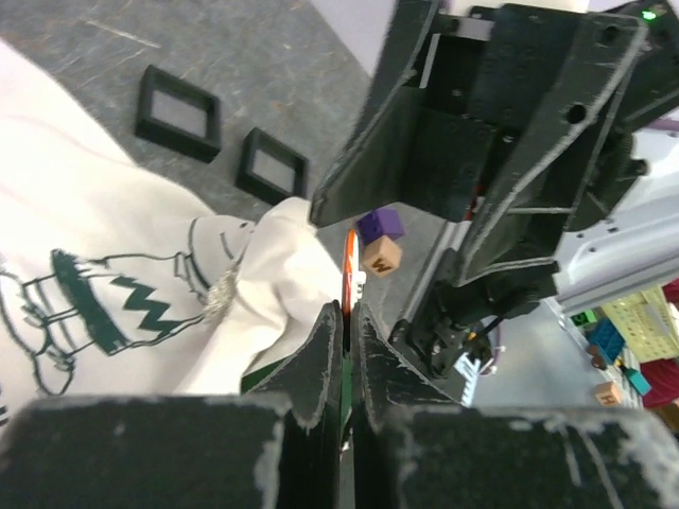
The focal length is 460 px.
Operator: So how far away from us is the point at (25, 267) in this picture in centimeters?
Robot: Roughly 27.1 centimetres
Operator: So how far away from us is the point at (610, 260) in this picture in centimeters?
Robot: Roughly 44.6 centimetres
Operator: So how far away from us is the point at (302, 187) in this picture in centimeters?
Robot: Roughly 47.1 centimetres
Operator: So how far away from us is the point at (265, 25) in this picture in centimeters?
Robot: Roughly 58.8 centimetres
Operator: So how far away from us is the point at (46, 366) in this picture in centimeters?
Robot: Roughly 25.7 centimetres
